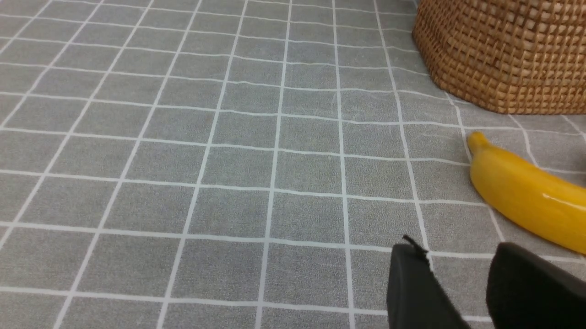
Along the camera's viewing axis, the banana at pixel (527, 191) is 243 mm out.
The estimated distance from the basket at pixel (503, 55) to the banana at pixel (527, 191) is 121 mm.
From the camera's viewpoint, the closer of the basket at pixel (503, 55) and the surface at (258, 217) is the surface at (258, 217).
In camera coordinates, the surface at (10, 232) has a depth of 226 mm.
